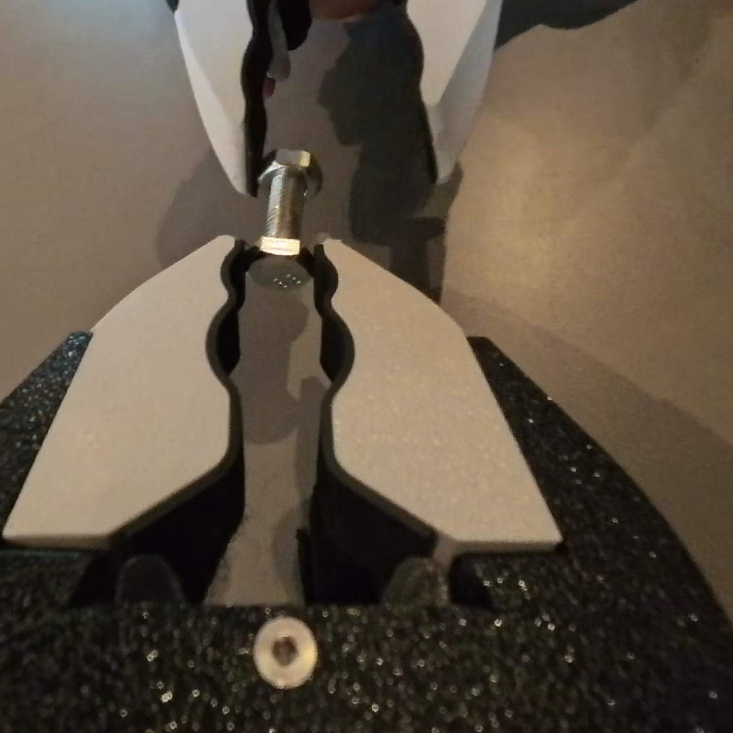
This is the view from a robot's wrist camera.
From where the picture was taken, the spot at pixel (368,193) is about 0.192 metres away.
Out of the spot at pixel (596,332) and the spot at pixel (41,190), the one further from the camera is the spot at pixel (41,190).
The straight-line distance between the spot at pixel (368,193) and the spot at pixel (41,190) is 0.146 metres.
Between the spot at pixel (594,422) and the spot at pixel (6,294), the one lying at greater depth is the spot at pixel (6,294).
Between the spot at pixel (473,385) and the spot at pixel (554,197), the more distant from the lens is the spot at pixel (554,197).
